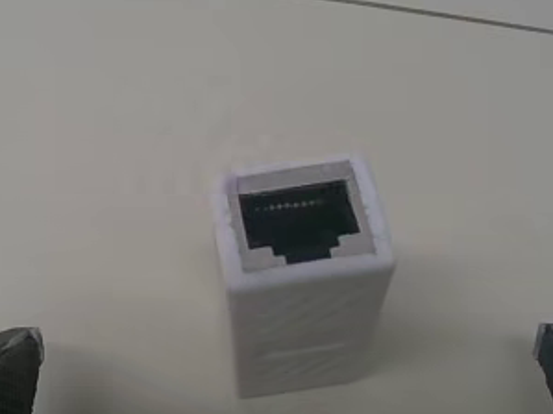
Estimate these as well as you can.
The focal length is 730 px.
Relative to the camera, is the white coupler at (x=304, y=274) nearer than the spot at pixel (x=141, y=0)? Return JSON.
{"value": true}
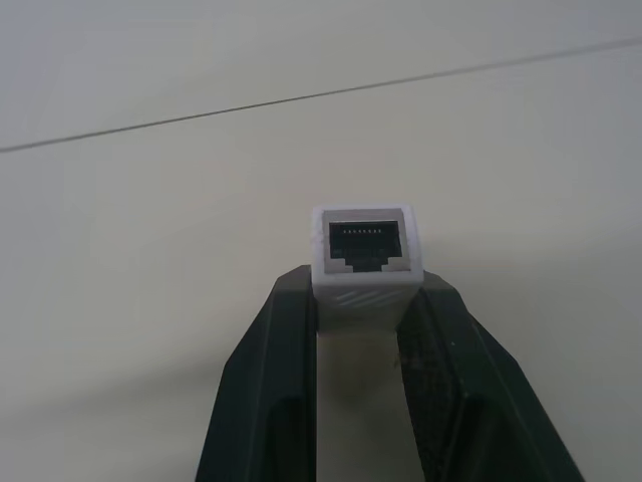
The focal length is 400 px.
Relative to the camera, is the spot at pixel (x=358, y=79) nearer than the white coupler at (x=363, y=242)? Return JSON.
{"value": false}
